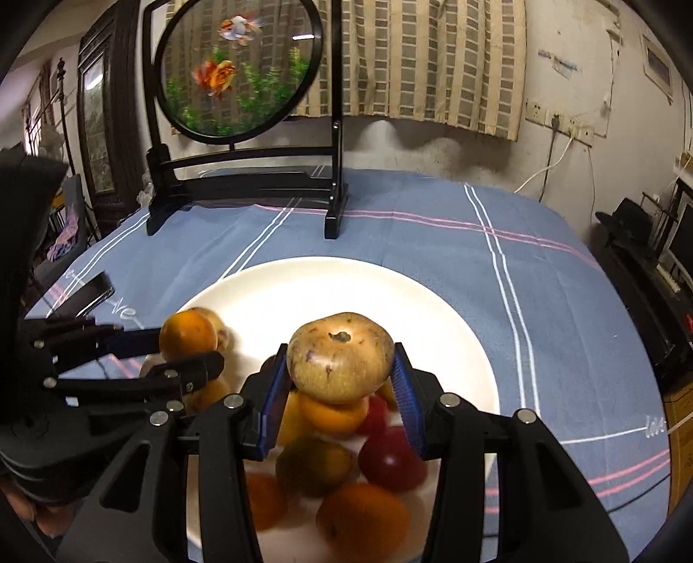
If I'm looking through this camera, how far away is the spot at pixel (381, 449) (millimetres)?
around 116 millimetres

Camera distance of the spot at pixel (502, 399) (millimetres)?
around 162 millimetres

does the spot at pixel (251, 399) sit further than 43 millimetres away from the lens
yep

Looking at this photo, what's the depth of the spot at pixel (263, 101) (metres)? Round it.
around 0.31 metres

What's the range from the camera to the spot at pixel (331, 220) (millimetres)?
around 345 millimetres

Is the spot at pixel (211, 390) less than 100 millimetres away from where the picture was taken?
nope

